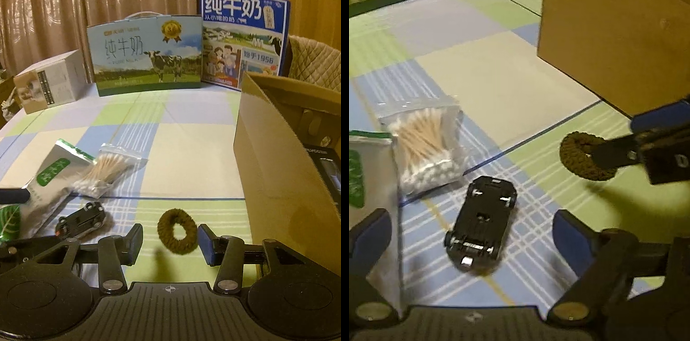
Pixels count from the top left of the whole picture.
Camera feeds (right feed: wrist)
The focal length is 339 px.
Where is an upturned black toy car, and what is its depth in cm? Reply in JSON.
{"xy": [481, 223], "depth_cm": 20.0}
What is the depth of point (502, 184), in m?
0.220
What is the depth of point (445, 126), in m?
0.274
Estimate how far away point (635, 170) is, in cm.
26.0
